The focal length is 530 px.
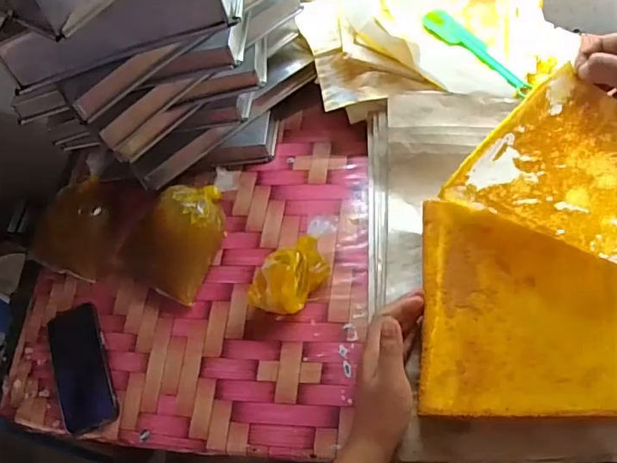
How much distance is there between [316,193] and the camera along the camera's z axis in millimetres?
615

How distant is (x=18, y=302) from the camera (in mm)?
629

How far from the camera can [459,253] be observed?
49.7 centimetres

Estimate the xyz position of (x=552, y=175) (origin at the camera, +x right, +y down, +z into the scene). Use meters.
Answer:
(0.209, -0.053, 0.419)

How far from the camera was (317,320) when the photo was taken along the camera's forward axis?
1.745ft

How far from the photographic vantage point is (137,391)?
531 millimetres

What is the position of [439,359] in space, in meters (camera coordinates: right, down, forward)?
(0.117, 0.114, 0.452)

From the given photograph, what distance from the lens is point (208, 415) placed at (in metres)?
0.500

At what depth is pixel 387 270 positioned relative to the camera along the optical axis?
542 millimetres

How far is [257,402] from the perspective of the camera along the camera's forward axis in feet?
1.635

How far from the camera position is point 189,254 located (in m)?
0.566
